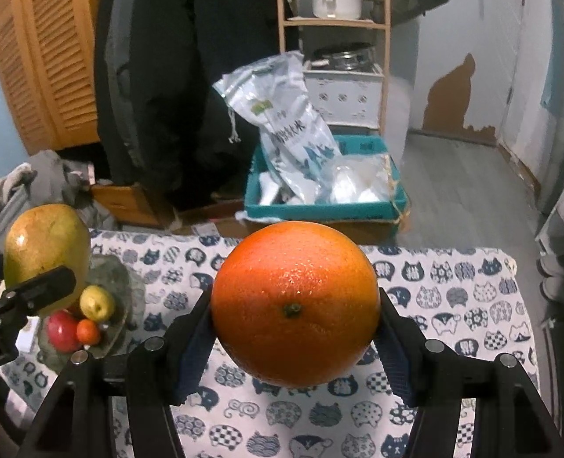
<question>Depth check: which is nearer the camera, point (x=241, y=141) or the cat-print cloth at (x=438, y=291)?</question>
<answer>The cat-print cloth at (x=438, y=291)</answer>
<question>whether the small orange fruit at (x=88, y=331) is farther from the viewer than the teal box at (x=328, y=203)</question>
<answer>No</answer>
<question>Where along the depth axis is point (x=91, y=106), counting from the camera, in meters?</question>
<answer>Roughly 0.650 m</answer>
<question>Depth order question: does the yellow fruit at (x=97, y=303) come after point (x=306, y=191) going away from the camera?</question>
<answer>No</answer>
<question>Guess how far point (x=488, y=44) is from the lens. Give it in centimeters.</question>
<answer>Roughly 91.3 cm</answer>
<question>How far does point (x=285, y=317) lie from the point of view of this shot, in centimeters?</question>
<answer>Roughly 7.9 cm</answer>
